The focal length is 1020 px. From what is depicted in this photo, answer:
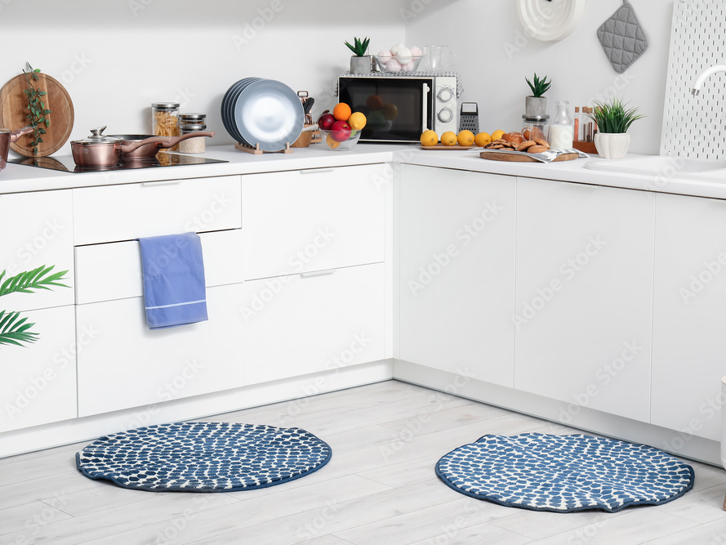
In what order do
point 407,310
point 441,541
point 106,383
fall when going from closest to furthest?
point 441,541, point 106,383, point 407,310

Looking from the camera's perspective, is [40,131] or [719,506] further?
[40,131]

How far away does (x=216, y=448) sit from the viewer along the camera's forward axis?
3.07m

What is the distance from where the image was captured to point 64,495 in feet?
8.98

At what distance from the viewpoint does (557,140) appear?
354 centimetres

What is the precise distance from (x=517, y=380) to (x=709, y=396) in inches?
27.5

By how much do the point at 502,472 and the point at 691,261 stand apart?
0.79m

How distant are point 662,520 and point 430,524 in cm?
58

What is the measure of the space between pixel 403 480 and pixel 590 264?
0.87m

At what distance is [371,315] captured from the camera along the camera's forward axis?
372 centimetres

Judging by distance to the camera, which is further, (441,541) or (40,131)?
(40,131)

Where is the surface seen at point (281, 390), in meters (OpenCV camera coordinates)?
(-0.29, 0.41, 3.59)

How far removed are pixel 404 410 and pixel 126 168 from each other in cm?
123

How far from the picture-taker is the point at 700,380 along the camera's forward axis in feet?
9.36

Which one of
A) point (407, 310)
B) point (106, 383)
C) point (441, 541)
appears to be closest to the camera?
point (441, 541)

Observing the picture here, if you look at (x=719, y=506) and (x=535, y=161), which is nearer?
(x=719, y=506)

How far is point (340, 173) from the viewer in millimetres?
3553

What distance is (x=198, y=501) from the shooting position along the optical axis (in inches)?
106

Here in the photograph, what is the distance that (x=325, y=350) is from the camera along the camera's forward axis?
362 centimetres

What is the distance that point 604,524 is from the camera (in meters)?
2.54

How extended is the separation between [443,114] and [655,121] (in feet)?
2.63

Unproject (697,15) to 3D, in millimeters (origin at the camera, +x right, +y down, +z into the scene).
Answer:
(1102, -846, 3364)

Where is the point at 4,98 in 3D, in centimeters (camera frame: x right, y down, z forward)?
(-120, -58, 341)
